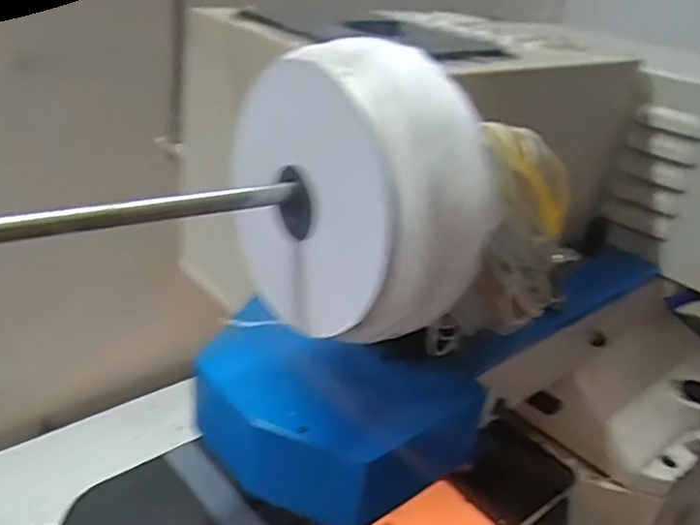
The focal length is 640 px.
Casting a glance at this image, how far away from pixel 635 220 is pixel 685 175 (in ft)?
0.14

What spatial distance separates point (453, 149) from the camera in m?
0.21

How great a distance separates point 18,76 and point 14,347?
0.26 metres

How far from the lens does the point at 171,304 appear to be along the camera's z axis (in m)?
0.62

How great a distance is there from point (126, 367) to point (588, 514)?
43.7 centimetres

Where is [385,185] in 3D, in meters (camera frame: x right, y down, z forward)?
(0.011, -0.025, 0.205)

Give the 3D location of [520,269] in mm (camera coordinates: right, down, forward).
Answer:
(74, 3, 283)

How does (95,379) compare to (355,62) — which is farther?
(95,379)

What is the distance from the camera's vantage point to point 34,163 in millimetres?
496

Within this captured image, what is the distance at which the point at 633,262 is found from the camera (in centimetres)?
47.9

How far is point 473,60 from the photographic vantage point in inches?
13.55

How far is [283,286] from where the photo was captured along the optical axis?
0.850 ft

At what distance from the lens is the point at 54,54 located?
1.546ft

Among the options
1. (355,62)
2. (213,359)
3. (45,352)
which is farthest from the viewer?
(45,352)

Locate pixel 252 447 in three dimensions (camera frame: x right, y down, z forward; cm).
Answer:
(-4.5, 8.6, 29.3)

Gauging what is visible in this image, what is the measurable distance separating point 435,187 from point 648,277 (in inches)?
12.99

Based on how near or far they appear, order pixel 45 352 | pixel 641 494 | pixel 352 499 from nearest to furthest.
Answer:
pixel 352 499
pixel 641 494
pixel 45 352

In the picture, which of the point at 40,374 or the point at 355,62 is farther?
the point at 40,374

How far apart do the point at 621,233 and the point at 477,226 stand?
301 mm

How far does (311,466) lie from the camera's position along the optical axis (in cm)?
27.8

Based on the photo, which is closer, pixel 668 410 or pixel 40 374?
pixel 668 410

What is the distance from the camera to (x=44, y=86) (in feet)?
1.57

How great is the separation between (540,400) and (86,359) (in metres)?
0.43
